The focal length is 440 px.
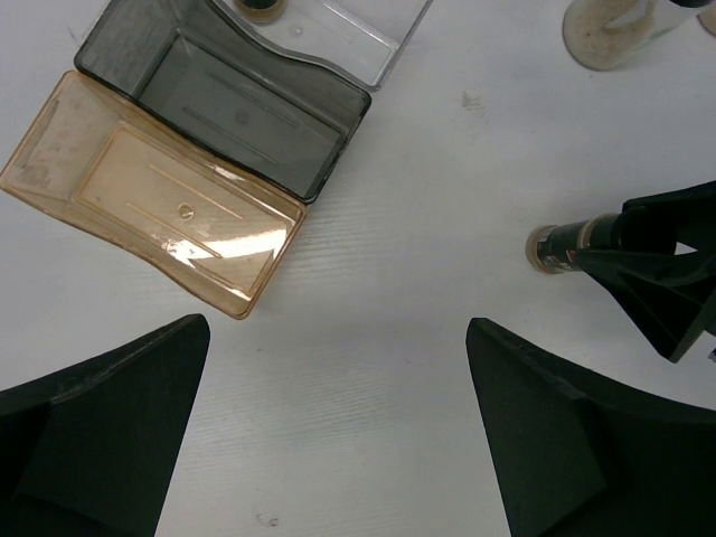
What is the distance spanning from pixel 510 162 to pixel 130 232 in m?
0.291

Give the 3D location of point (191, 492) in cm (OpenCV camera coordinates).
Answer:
(-11.8, 15.8, 31.6)

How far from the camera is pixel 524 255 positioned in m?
0.346

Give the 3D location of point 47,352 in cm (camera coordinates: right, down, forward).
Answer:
(-21.6, 5.5, 30.6)

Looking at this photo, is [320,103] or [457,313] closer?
[320,103]

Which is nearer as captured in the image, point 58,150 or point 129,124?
point 58,150

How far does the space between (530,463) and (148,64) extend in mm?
336

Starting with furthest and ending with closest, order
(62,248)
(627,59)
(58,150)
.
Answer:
1. (627,59)
2. (62,248)
3. (58,150)

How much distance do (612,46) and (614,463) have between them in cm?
35.9

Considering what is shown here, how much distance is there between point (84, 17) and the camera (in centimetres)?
31.0

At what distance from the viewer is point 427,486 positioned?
1.103 ft

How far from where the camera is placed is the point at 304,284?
32.7 centimetres

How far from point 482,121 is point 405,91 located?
6.5 centimetres

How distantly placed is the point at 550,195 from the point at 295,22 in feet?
0.782

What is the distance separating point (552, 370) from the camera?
9.4cm

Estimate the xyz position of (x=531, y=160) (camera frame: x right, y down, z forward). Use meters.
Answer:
(0.142, -0.092, 0.347)

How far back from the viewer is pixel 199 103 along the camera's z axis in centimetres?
31.5

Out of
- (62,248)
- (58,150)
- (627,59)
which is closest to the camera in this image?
(58,150)

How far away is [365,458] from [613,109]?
344 millimetres

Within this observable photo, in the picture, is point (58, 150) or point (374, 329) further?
point (374, 329)

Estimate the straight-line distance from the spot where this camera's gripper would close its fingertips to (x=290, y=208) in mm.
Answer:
163

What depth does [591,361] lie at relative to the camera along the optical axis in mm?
352

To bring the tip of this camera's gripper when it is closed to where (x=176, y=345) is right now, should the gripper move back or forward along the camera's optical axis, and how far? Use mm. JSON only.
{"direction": "back", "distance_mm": 24}

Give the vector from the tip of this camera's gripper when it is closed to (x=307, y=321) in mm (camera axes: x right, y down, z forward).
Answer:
(-29, 17, 177)

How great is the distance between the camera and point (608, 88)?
354 mm

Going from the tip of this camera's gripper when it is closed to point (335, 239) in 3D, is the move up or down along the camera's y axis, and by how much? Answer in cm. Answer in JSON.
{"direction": "up", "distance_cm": 4.4}

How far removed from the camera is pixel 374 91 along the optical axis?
1.087 ft
